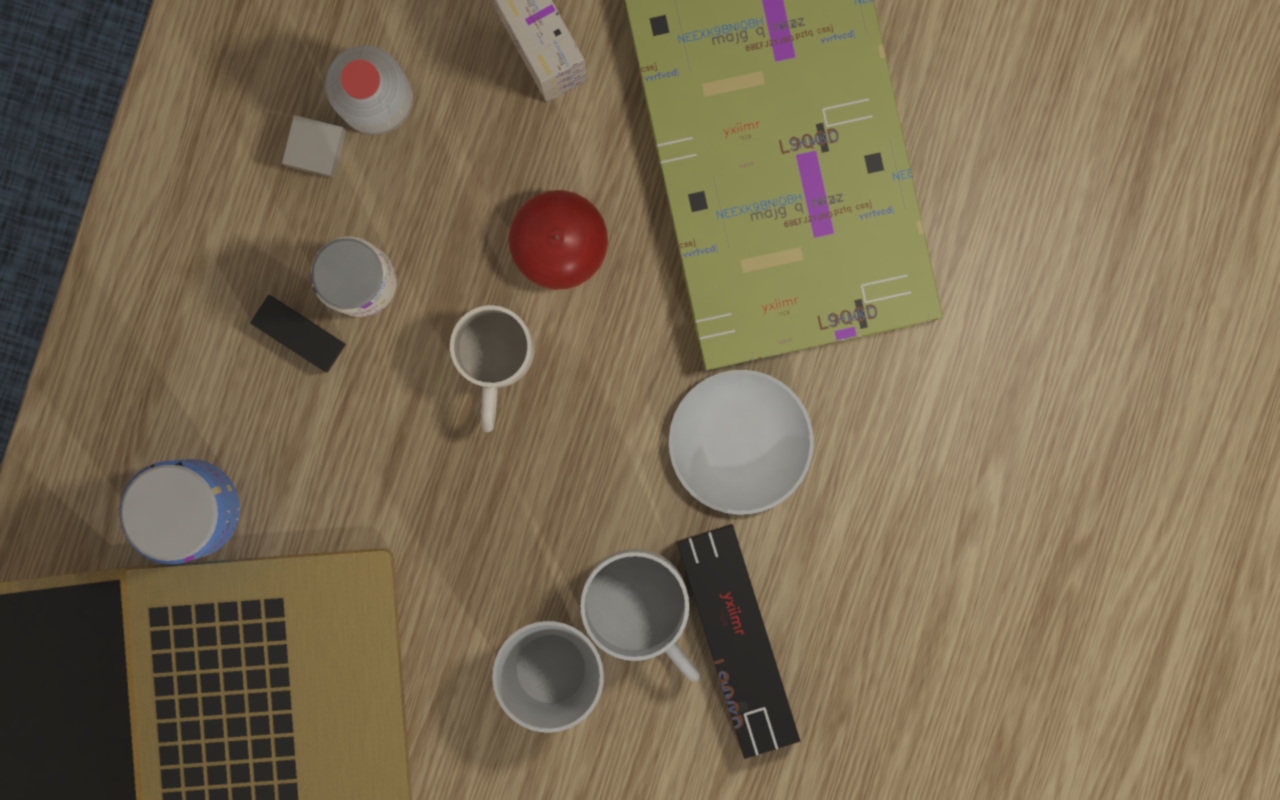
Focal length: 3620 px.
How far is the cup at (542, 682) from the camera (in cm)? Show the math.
Real size ≈ 9.0 cm
Edge pixels: (509, 716), (586, 638)
Size in the image = √((586 − 509)² + (716 − 638)²) = 110 px
Depth = focal length × real size / size in the image = 3620 × 9.0 / 110 = 296.2 cm
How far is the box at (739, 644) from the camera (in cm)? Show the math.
Real size ≈ 18.5 cm
Edge pixels: (704, 532), (772, 749)
Size in the image = √((772 − 704)² + (749 − 532)²) = 227 px
Depth = focal length × real size / size in the image = 3620 × 18.5 / 227 = 295.0 cm
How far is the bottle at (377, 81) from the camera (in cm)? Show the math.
Real size ≈ 6.1 cm
Edge pixels: (342, 117), (396, 63)
Size in the image = √((396 − 342)² + (117 − 63)²) = 76 px
Depth = focal length × real size / size in the image = 3620 × 6.1 / 76 = 290.6 cm
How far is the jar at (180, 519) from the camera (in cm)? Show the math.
Real size ≈ 7.9 cm
Edge pixels: (169, 461), (189, 560)
Size in the image = √((189 − 169)² + (560 − 461)²) = 101 px
Depth = focal length × real size / size in the image = 3620 × 7.9 / 101 = 283.1 cm
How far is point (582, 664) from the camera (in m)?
2.978
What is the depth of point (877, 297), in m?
2.927
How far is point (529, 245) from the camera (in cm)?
291.5
